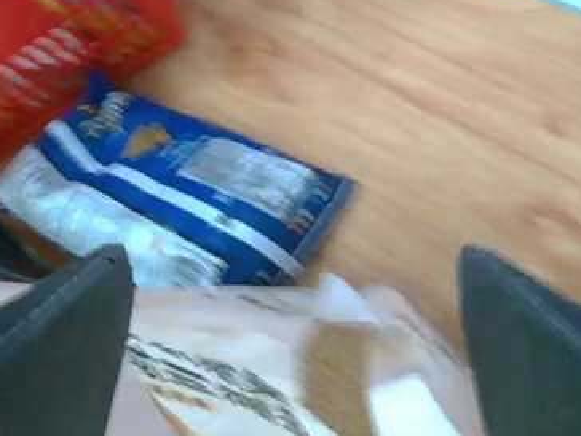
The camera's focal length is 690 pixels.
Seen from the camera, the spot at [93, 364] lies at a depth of 0.122 m.
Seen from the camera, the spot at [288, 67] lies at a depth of 0.596 m.
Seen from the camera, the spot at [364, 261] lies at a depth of 0.514 m.
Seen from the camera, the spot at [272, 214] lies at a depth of 0.510 m.
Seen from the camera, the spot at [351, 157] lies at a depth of 0.544 m.
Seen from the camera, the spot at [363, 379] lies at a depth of 0.267 m.
